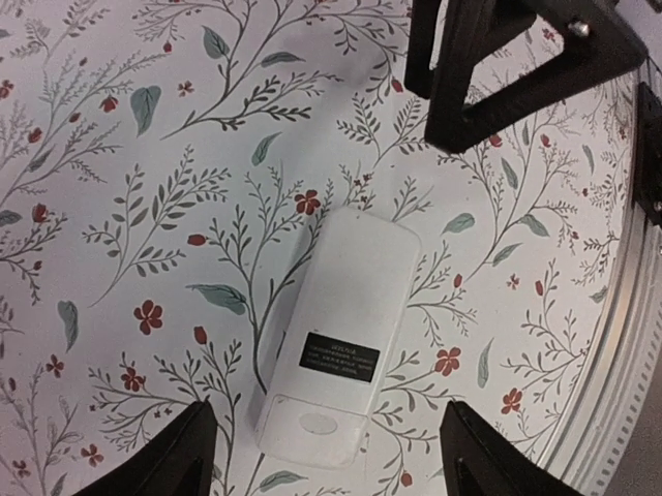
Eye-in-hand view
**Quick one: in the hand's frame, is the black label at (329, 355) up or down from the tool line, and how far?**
3.0 cm down.

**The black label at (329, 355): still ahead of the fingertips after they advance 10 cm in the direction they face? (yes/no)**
No.

